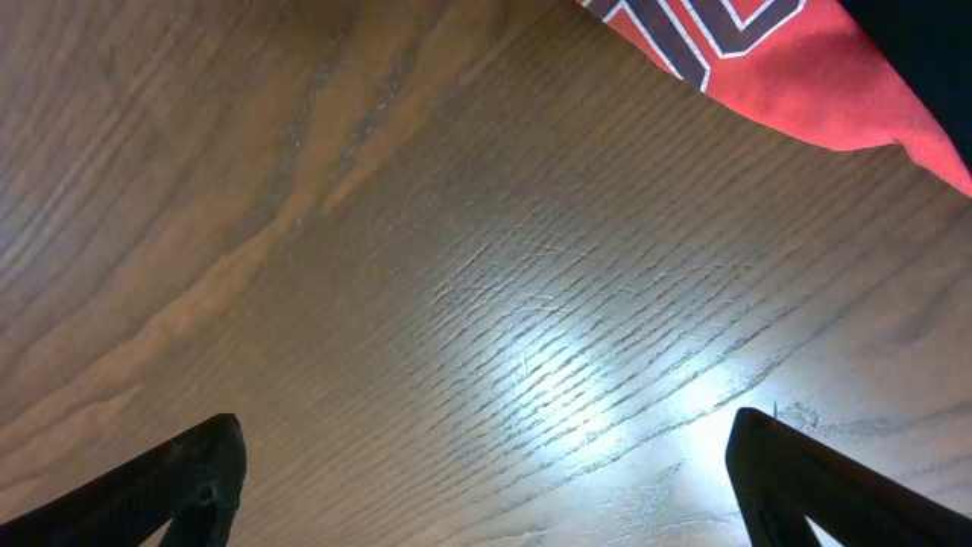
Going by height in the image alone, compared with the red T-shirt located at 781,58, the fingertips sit lower.
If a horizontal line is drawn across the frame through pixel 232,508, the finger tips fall above it.
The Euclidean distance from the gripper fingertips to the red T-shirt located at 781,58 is 15.1 centimeters.
